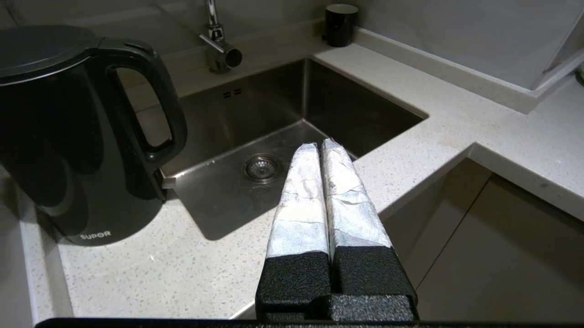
Depth check: which is nearer the camera, the spot at pixel (x=207, y=203) or the spot at pixel (x=63, y=98)? Format: JSON
Answer:
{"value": "spot at pixel (x=63, y=98)"}
Depth check: which is nearer the camera, the spot at pixel (x=512, y=228) or the spot at pixel (x=38, y=249)? Format: JSON
Answer:
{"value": "spot at pixel (x=38, y=249)"}
Depth check: which is nearer the camera, the spot at pixel (x=175, y=137) or the spot at pixel (x=490, y=73)? Format: JSON
Answer:
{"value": "spot at pixel (x=175, y=137)"}
Estimate how far the spot at pixel (x=175, y=137) lies from the spot at pixel (x=512, y=228) in the physical scene. Measure in millimeters. Format: JSON
Answer:
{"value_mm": 627}
Report the point-to-point distance between the spot at pixel (x=371, y=73) and the spot at pixel (x=38, y=249). Measure in millimeters. Format: JSON
Answer:
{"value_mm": 705}
